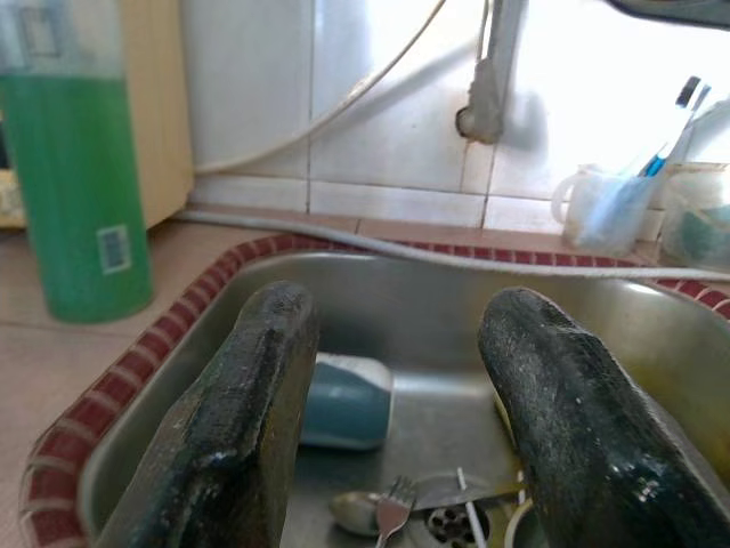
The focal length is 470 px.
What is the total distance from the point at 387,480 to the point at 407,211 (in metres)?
0.27

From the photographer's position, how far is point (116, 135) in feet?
0.81

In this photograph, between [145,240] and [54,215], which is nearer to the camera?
[54,215]

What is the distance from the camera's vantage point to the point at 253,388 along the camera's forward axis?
6.4 cm

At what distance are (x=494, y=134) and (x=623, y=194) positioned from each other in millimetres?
134

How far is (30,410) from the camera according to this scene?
200 millimetres

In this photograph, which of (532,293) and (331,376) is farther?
(331,376)

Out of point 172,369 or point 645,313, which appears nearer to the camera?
point 172,369

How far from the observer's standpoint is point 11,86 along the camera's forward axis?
0.22 metres

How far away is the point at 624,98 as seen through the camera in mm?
444

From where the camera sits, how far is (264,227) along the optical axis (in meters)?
0.43

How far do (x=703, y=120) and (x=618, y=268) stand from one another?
184mm

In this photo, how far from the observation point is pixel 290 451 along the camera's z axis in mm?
74

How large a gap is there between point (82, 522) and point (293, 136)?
14.79 inches

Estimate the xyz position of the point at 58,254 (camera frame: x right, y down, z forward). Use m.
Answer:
(-0.168, -0.008, 0.249)

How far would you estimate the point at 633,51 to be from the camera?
1.405ft

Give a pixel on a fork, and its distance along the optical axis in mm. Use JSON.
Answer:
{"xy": [394, 510], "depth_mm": 341}

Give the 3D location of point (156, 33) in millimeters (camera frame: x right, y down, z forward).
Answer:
(-166, -186, 361)
